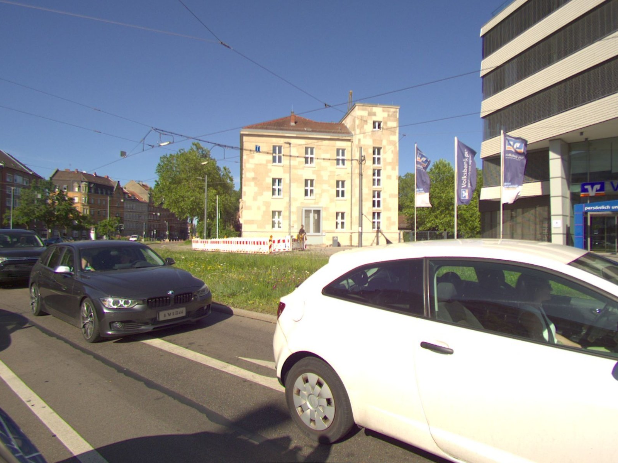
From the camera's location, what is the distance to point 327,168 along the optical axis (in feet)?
142

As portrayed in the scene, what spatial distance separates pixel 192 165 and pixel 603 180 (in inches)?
2158

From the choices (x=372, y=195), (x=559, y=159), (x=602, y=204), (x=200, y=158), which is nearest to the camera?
(x=602, y=204)

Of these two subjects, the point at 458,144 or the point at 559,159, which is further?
the point at 559,159

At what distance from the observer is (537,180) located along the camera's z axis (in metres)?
31.4

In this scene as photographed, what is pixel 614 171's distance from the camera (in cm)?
2788

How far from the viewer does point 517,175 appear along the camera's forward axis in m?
21.7

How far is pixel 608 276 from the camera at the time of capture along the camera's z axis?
1802 mm

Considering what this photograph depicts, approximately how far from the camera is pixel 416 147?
24.7 metres

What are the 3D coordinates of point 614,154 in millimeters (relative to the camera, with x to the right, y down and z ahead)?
(22041, -5384, 27910)

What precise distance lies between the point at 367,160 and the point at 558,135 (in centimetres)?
1887

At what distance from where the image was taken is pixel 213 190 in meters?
67.0

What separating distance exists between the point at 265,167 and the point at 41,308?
35.8 metres

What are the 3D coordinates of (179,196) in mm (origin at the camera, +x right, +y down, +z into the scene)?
(-20478, -5333, 60595)

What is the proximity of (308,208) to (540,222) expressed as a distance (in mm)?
22108

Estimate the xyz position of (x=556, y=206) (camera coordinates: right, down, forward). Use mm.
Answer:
(18268, -1814, 28557)

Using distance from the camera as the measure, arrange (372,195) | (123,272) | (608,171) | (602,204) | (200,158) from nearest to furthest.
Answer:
(123,272) → (602,204) → (608,171) → (372,195) → (200,158)

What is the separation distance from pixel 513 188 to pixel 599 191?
1171cm

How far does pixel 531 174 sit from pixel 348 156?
18.6 meters

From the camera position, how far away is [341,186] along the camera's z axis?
45.3 metres

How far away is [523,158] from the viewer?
21508 millimetres

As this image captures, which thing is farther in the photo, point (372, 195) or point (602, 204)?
point (372, 195)

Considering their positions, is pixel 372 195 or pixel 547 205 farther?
pixel 372 195
